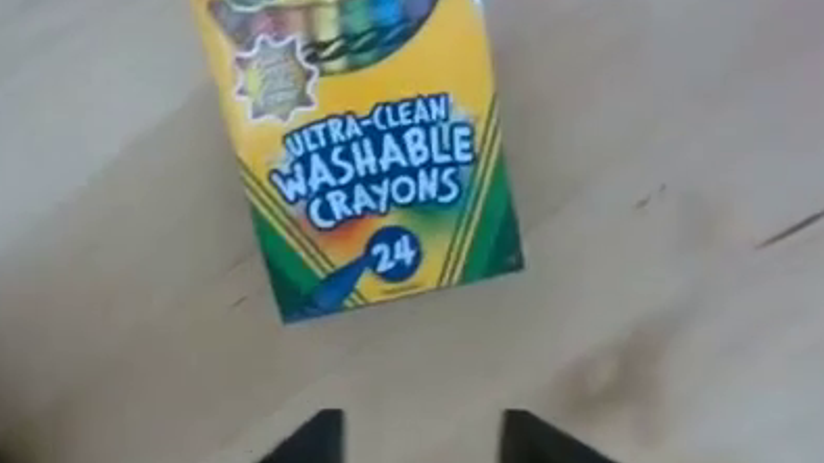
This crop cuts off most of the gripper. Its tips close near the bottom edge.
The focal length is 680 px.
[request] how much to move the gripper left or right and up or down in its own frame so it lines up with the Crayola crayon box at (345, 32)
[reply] left 1.4 cm and up 6.9 cm
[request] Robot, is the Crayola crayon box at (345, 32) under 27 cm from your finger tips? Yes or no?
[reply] yes
